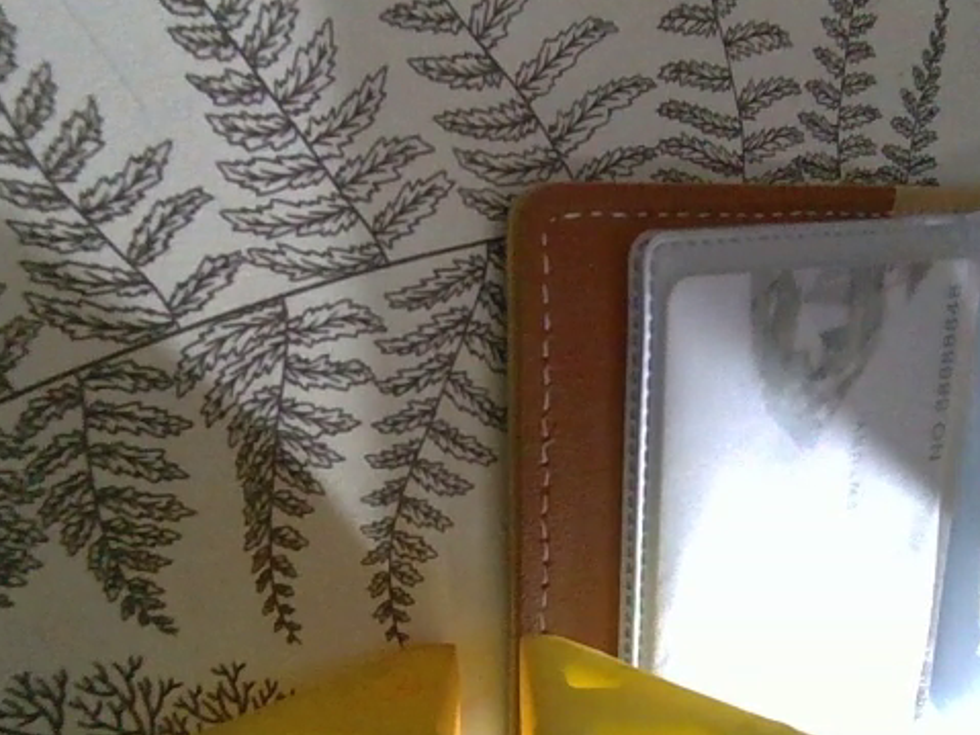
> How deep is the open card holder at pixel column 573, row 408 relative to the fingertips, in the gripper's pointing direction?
1.1 centimeters
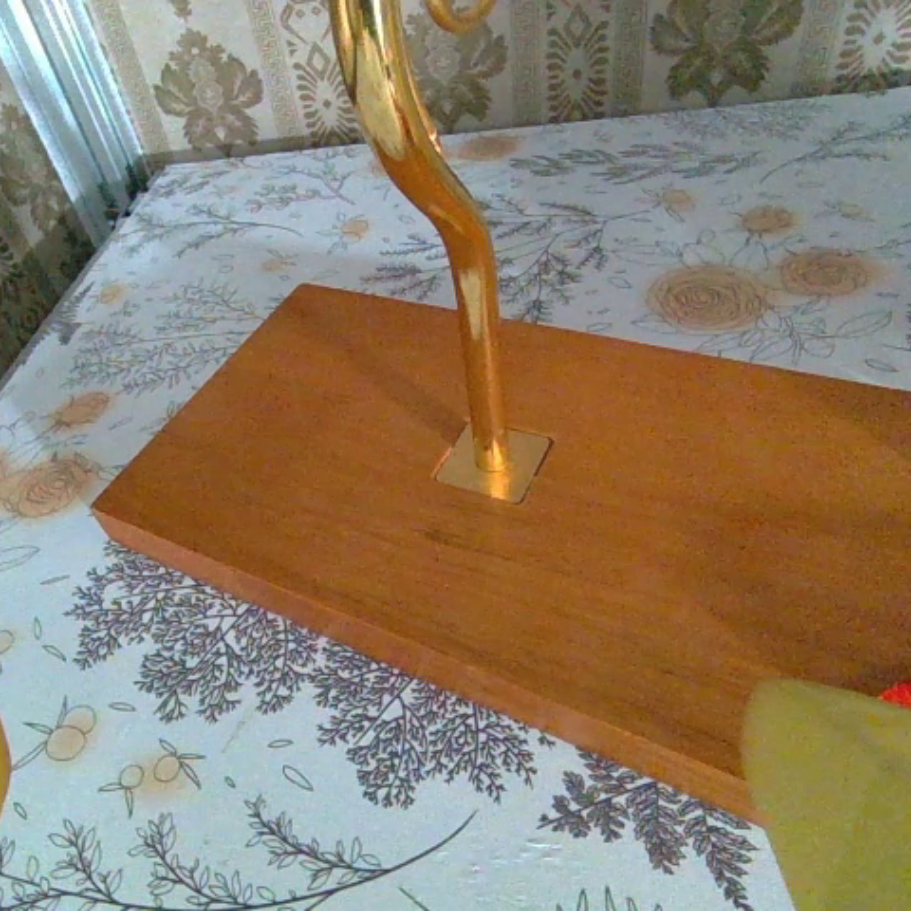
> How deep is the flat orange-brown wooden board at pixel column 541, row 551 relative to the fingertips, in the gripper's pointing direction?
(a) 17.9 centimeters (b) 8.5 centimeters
(b)
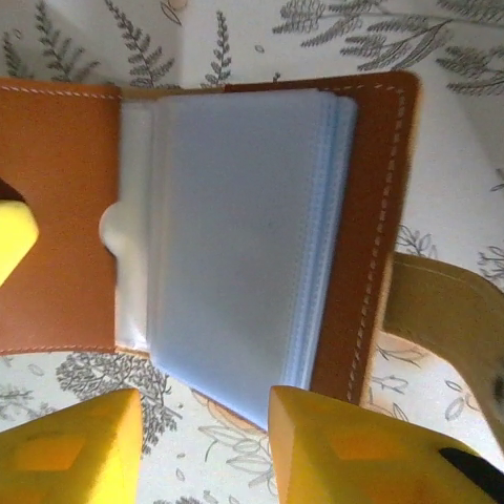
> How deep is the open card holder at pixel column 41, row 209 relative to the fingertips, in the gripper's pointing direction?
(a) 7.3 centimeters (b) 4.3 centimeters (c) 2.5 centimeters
(a)
